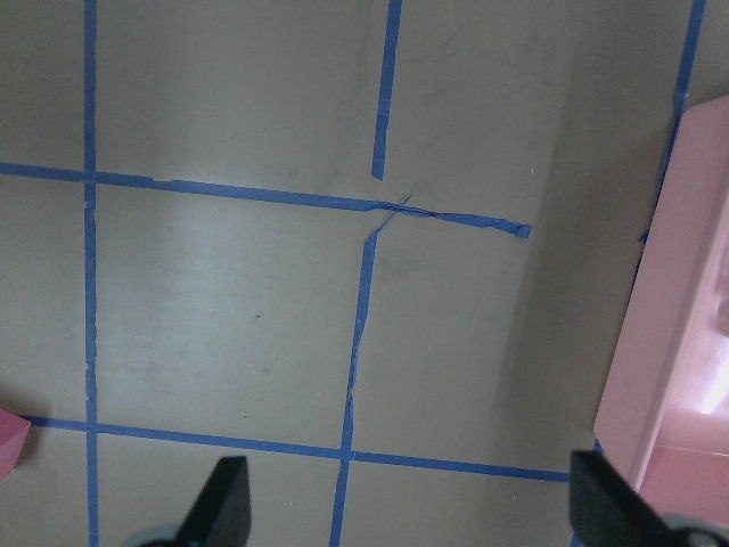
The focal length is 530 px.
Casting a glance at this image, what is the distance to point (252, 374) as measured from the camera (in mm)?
489

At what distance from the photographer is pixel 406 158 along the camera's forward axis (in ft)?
1.45

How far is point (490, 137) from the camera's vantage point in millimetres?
438

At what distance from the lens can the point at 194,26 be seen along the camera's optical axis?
1.386 feet

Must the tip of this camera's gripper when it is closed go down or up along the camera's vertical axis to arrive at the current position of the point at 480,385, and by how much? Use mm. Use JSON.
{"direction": "down", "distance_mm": 44}

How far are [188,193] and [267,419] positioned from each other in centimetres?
22.0

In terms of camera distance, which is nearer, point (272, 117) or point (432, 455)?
point (272, 117)

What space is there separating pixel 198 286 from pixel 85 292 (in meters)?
0.10

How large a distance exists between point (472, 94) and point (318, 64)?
0.417 ft

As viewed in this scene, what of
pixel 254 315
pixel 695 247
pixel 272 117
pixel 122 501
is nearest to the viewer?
pixel 695 247

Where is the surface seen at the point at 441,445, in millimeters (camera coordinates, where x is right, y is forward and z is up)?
(72, 502, -161)

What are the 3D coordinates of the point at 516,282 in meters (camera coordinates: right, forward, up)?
(0.132, 0.465, -0.006)

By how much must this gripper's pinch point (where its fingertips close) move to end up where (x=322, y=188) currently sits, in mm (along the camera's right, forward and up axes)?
(-49, 289, 132)

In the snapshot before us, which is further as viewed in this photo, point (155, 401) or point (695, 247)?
point (155, 401)

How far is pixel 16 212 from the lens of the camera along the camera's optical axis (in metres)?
0.46

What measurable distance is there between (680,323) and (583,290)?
0.10 m

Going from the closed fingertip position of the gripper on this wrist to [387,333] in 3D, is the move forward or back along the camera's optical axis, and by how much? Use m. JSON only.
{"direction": "forward", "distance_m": 0.318}

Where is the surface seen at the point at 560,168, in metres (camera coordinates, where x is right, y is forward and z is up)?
(0.163, 0.442, 0.090)

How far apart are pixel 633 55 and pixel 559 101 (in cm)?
6.7

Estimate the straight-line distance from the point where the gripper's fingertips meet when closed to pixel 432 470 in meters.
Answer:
0.37

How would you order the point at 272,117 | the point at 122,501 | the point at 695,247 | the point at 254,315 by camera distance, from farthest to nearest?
the point at 122,501
the point at 254,315
the point at 272,117
the point at 695,247

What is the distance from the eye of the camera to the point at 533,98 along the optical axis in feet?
1.41

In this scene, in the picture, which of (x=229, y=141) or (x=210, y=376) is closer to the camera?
(x=229, y=141)

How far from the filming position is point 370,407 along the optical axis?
1.622 feet

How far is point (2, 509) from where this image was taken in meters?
0.53

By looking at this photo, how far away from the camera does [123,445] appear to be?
508 millimetres

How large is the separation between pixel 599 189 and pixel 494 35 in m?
0.15
